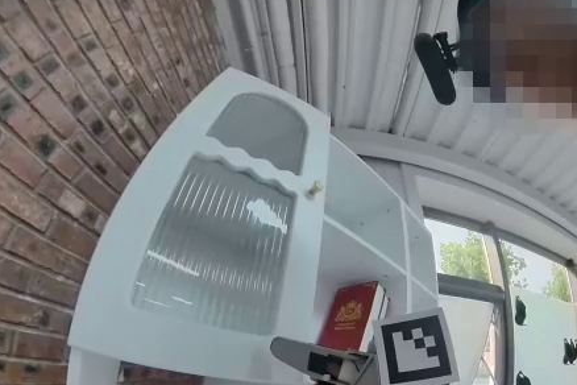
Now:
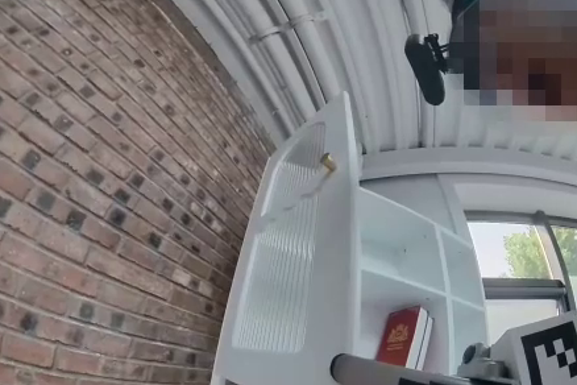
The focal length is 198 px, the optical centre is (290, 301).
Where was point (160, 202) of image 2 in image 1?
[69, 98]
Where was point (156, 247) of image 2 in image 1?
[45, 154]
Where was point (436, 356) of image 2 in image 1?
hidden
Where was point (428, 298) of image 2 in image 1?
[387, 275]
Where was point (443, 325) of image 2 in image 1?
[400, 305]
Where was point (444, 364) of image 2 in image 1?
hidden
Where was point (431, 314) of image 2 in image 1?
[387, 293]
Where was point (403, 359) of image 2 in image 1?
[357, 340]
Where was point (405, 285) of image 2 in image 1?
[370, 254]
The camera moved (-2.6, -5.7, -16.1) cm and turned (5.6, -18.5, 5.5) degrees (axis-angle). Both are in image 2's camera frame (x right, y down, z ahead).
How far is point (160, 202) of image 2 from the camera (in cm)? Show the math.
Match in image 1: (69, 98)
Lens distortion: too large to triangulate
Estimated depth ~ 48.2 cm
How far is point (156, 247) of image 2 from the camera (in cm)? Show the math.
Match in image 1: (45, 154)
Lens distortion: too large to triangulate
Estimated depth ~ 48.6 cm
